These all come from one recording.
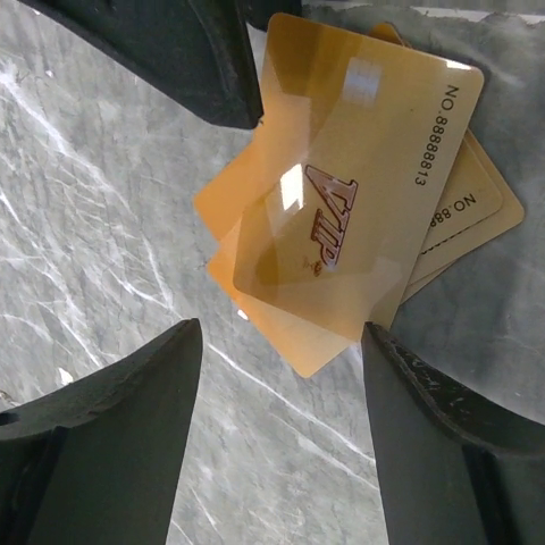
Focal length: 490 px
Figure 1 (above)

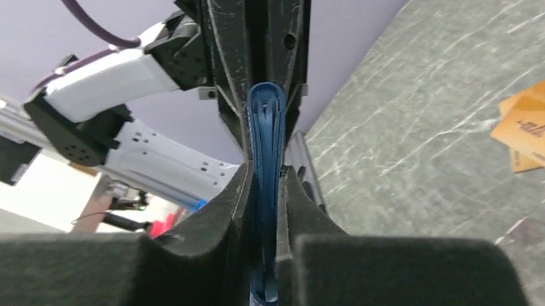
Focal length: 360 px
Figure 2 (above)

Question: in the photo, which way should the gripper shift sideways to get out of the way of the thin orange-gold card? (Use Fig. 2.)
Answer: left

